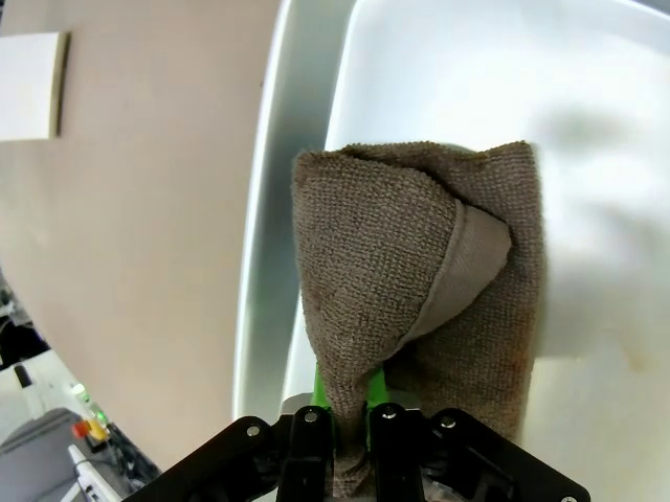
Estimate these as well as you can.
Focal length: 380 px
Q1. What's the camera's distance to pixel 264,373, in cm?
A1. From where the picture was taken, pixel 264,373 is about 19 centimeters away.

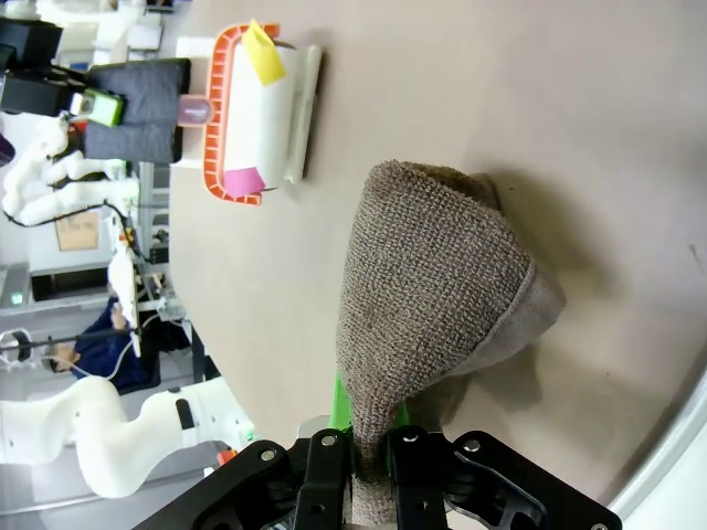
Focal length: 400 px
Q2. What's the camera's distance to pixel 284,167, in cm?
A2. From where the picture was taken, pixel 284,167 is about 29 centimeters away.

